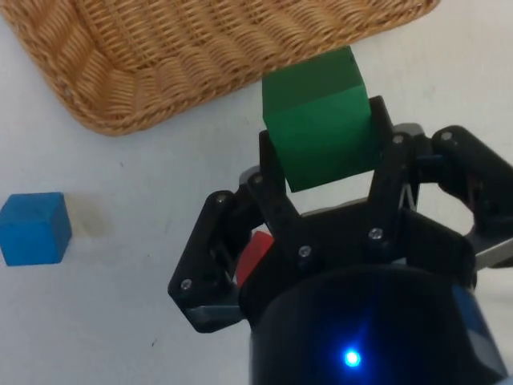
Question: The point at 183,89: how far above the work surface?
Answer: 2.3 inches

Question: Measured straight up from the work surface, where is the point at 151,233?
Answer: 0.0 inches

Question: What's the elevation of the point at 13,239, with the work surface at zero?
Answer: 2.0 inches

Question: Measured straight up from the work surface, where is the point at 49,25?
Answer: 1.9 inches

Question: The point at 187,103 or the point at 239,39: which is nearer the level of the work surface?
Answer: the point at 239,39

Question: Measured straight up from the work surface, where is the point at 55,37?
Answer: 1.9 inches

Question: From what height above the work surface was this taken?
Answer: 16.6 inches

